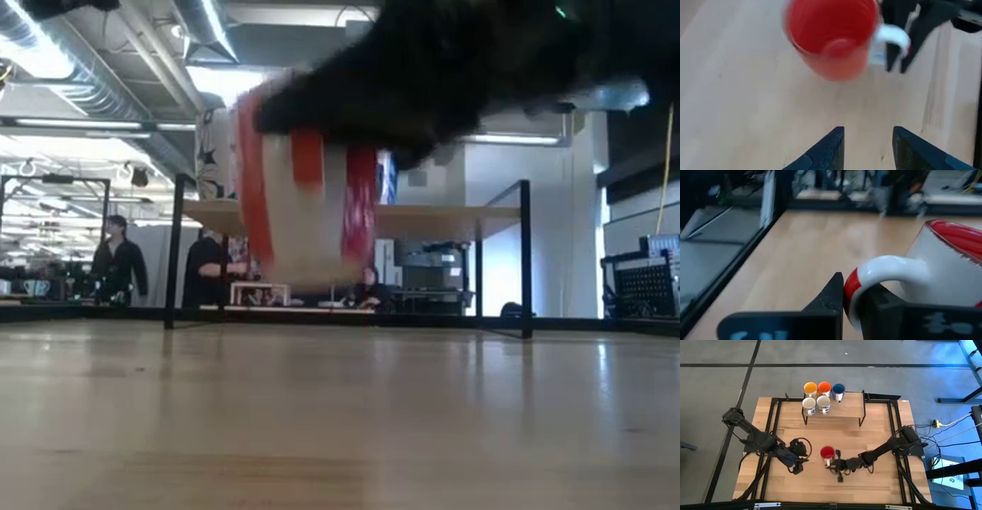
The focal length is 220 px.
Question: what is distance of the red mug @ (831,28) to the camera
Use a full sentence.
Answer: The distance between the camera and the red mug @ (831,28) comes out to 23.4 centimeters.

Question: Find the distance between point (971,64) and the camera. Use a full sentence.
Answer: In this image, the depth of point (971,64) is roughly 38.0 centimeters.

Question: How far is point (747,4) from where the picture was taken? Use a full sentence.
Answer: The camera sees point (747,4) at a depth of 35.9 centimeters.

